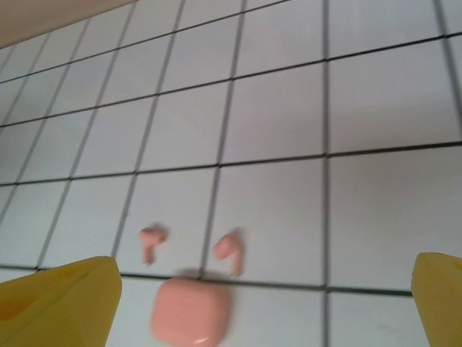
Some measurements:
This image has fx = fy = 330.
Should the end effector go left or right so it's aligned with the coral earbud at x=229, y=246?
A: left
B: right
A

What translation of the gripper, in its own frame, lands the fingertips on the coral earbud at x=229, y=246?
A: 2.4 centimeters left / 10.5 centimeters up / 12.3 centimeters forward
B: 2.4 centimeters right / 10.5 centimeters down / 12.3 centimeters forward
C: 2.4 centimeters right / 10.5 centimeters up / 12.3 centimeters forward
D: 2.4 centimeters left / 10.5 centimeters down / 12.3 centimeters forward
D

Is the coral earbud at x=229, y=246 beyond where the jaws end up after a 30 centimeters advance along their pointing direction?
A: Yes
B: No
B

